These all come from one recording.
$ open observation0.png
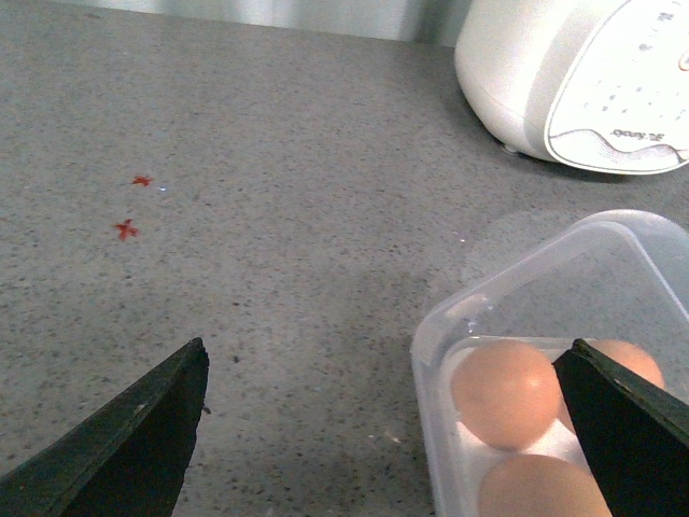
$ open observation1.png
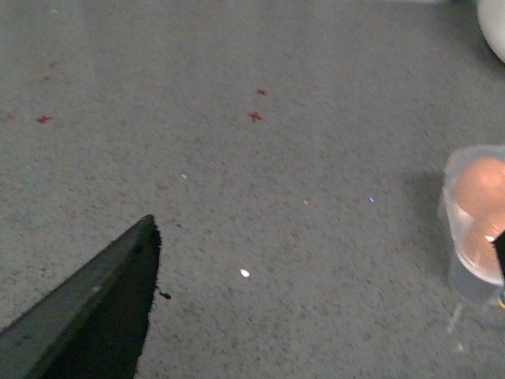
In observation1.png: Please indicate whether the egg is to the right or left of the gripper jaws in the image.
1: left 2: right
2
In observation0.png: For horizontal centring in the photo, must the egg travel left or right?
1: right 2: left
2
